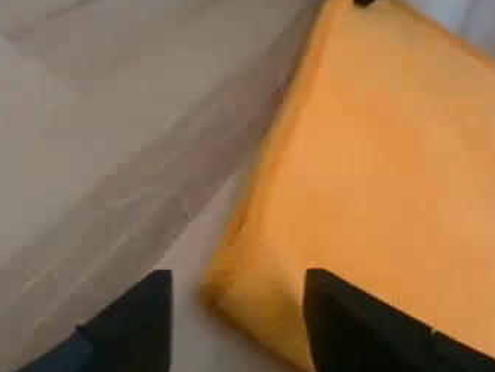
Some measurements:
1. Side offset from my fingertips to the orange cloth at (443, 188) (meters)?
right by 0.078
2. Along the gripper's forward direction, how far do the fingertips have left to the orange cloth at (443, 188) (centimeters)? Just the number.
6.2
